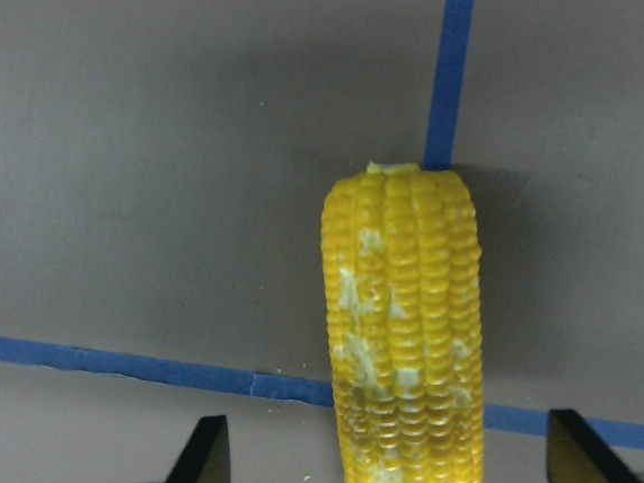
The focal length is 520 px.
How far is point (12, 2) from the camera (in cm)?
18.8
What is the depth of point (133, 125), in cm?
19.2
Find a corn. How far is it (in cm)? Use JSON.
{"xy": [399, 243], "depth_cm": 14.5}
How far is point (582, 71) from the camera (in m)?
0.183
